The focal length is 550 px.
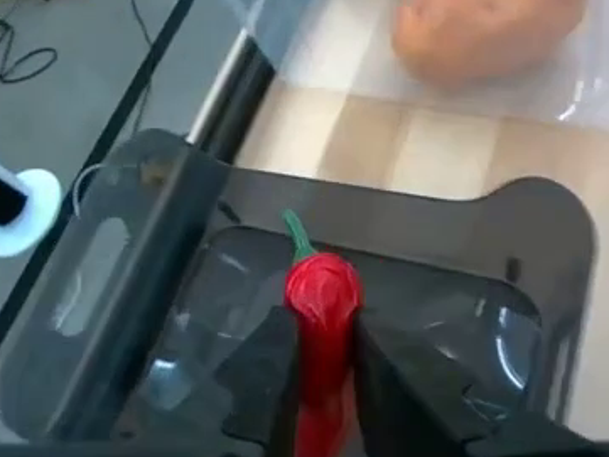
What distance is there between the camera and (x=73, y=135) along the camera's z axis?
1.735 metres

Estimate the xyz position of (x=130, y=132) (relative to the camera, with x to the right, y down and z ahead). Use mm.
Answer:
(-535, -294, 1651)

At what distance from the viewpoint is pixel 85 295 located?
0.791 feet

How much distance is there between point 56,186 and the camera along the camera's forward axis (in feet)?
5.297

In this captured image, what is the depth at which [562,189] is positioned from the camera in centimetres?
17.0

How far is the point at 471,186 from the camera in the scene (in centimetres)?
27.0

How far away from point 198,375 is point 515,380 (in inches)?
5.78

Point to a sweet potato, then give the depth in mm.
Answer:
[486,10], 217 mm

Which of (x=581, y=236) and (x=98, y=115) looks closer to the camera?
(x=581, y=236)

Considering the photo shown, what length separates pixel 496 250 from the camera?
0.626 ft

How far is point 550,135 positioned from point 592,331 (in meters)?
0.096

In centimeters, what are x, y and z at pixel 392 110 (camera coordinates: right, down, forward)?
(4.8, -6.5, 30.5)

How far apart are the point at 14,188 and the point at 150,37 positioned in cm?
67.6

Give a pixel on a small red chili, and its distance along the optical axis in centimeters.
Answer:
[321, 290], 10.1 centimeters

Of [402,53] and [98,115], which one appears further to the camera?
[98,115]

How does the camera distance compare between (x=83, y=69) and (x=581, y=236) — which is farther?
(x=83, y=69)

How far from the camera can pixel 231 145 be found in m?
0.321

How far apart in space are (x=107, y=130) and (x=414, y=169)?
159.1 cm

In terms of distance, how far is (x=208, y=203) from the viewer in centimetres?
28.5
